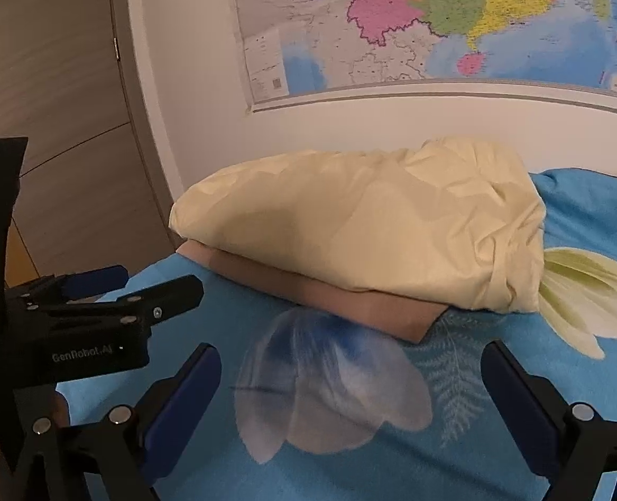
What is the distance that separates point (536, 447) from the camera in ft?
0.185

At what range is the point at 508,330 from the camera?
19.3 centimetres

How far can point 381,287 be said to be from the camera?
0.697ft

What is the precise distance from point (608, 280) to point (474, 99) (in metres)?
0.259

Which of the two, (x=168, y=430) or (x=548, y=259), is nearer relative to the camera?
(x=168, y=430)

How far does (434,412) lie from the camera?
15.9 centimetres

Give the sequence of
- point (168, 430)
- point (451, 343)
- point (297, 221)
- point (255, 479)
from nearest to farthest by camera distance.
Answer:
point (168, 430) < point (255, 479) < point (451, 343) < point (297, 221)

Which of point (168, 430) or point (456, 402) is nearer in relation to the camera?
point (168, 430)

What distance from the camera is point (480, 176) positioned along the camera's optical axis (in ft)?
0.859

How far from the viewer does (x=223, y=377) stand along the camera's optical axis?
224 mm

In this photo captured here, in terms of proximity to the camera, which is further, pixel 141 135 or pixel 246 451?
pixel 141 135

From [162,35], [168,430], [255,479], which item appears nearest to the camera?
[168,430]

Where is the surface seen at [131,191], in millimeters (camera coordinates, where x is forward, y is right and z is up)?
(1165, -726, 241)

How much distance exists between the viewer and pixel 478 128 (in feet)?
1.117

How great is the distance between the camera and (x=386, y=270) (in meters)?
0.211

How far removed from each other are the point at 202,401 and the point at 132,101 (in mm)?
1337

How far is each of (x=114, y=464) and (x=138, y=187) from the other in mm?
1344

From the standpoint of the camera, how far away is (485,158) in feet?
1.080

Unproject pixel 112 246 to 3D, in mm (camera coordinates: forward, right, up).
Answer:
(1168, -816, 23)

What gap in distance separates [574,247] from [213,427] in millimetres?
351

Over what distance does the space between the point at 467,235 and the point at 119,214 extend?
130.7cm

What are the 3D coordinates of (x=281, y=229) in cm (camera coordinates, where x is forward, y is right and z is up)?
(27.1, -2.3, 1.8)

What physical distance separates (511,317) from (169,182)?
131.9 cm
